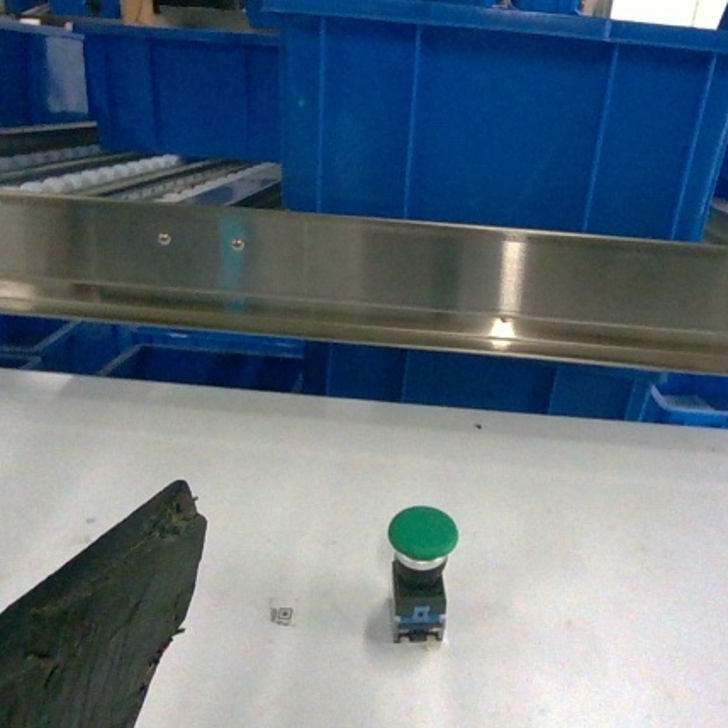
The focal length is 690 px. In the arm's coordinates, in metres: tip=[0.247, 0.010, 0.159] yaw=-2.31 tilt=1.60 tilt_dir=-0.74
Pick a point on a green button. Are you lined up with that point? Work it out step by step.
Green button: at (421, 569)
Spot straight below the gripper: below the image
Error right in the image ≈ -0.003 m
Error up in the image ≈ 0.188 m
Image right, in the arm's axes = (cos(yaw), sin(yaw)) = (cos(-2.31), sin(-2.31)) = (-0.674, -0.739)
Image up, in the arm's axes = (-sin(yaw), cos(yaw)) = (0.739, -0.674)
Move = error right × image right + error up × image up = -0.003 × (-0.674, -0.739) + 0.188 × (0.739, -0.674) = (0.141, -0.124) m
Goal = tip + move = (0.247, 0.010) + (0.141, -0.124) = (0.388, -0.114) m
Distance to move = √(0.141² + (-0.124)²) = 0.188 m
Lined up (within 0.02 m)? 0.188 ≥ 0.02, so no
